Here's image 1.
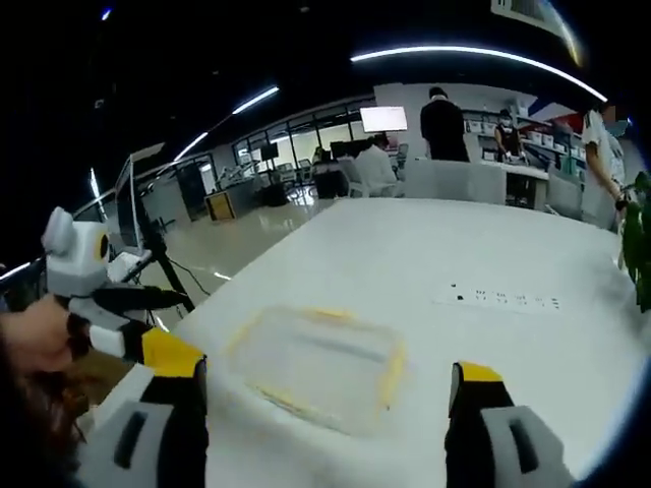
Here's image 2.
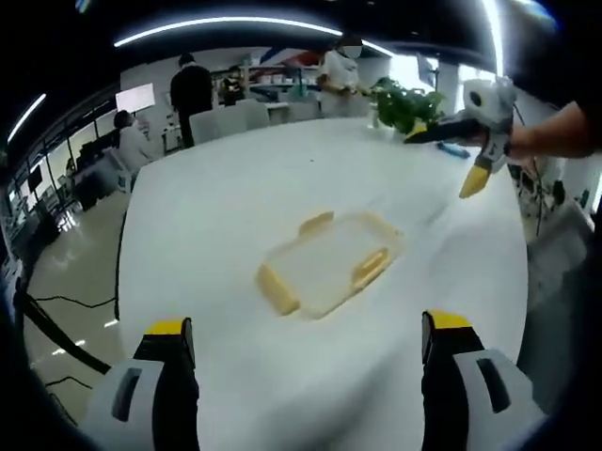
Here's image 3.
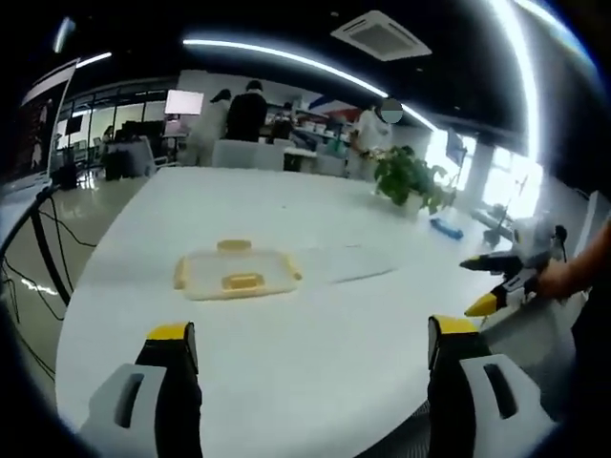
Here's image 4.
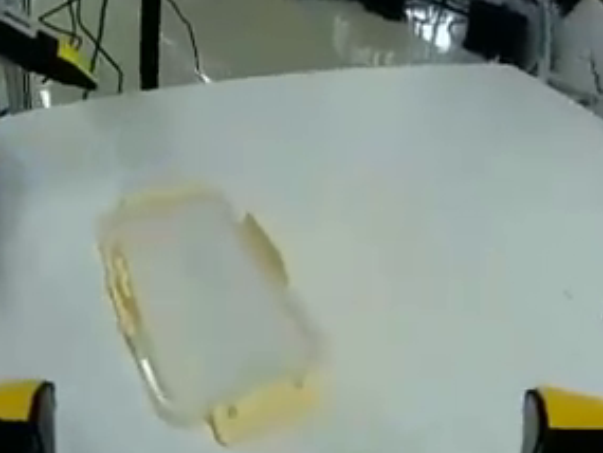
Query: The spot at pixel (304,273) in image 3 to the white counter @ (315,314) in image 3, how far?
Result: 9.5 cm
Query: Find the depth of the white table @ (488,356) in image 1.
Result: 19.8 cm
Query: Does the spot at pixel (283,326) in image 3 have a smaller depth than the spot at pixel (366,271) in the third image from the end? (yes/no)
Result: no
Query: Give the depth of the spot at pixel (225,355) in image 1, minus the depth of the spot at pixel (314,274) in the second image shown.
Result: 6.1 cm
